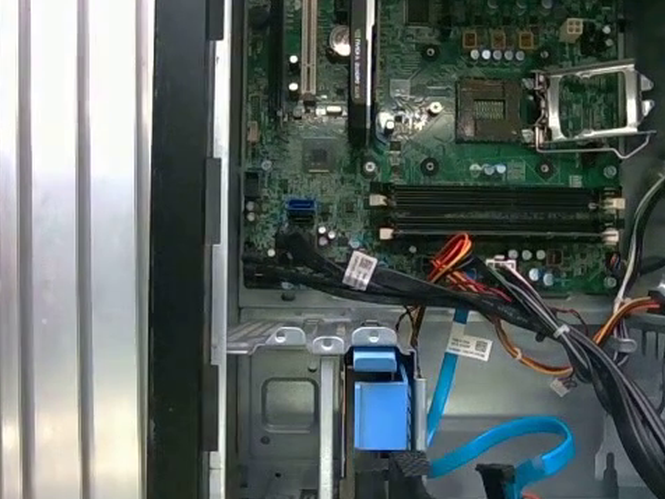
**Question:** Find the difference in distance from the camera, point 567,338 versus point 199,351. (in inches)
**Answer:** Roughly 3.3 in.

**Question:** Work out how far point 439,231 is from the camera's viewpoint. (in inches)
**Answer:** Roughly 13.3 in.

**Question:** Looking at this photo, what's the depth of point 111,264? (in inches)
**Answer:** Roughly 14.9 in.

